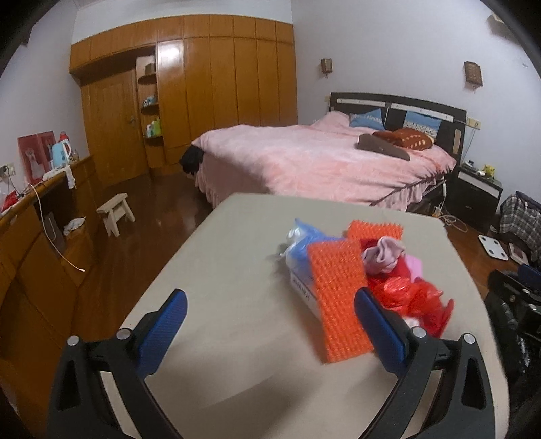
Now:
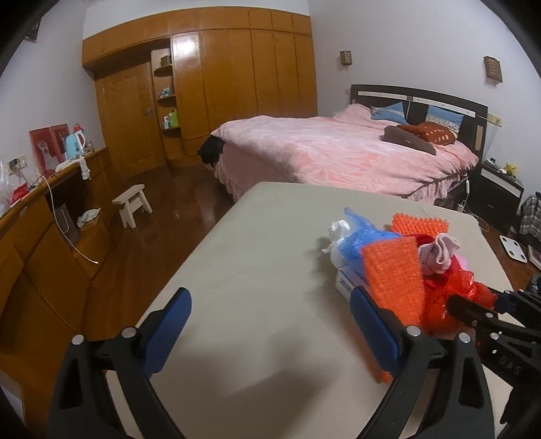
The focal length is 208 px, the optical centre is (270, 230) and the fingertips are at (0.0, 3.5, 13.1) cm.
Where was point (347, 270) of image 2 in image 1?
[298, 271]
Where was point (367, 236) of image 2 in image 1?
[312, 242]
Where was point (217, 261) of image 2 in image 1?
[190, 268]
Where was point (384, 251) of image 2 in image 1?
[327, 254]
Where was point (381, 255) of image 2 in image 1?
[325, 257]
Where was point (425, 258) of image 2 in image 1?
[369, 259]
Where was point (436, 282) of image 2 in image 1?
[382, 281]
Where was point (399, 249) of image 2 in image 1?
[342, 251]
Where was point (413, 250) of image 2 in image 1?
[356, 252]
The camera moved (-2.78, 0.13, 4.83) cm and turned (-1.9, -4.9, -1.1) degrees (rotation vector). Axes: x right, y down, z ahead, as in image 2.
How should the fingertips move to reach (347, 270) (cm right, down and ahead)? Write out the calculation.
Match in image 1: (298, 271)
Lens distortion: too large to triangulate
Depth by eye: about 21.4 cm
Right of the camera: about 8.5 cm
Down from the camera: about 4.4 cm
Offset = (right, down, depth) - fingertips = (8.5, 4.4, 21.4) - (0.0, 3.5, 13.1) = (8.5, 0.9, 8.3) cm
Between the fingers? no
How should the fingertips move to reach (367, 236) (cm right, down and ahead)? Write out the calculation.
Match in image 1: (312, 242)
Lens distortion: too large to triangulate
Depth by eye: about 19.8 cm
Right of the camera: about 10.0 cm
Down from the camera: about 0.7 cm
Offset = (right, down, depth) - fingertips = (10.0, 0.7, 19.8) - (0.0, 3.5, 13.1) = (10.0, -2.8, 6.7) cm
Between the fingers? no
